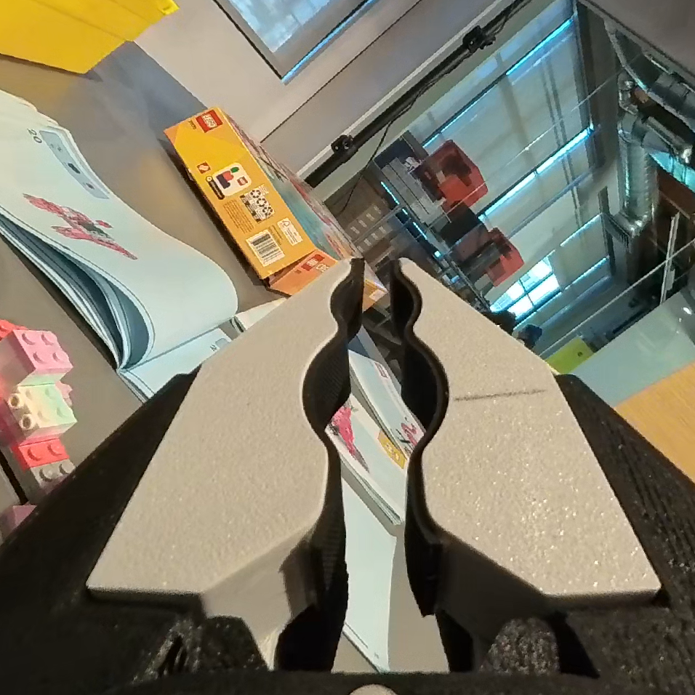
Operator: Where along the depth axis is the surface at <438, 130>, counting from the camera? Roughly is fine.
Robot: 462 centimetres
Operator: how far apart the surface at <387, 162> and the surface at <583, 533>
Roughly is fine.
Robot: 410 centimetres
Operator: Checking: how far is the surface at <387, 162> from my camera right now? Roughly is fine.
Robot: 395 centimetres
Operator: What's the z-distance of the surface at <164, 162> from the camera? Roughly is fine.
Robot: 55 centimetres
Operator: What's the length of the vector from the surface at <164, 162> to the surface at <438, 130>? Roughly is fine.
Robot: 447 centimetres
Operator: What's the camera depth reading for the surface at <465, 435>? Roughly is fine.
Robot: 8 centimetres
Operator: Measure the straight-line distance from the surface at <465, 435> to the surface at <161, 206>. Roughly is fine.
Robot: 43 centimetres
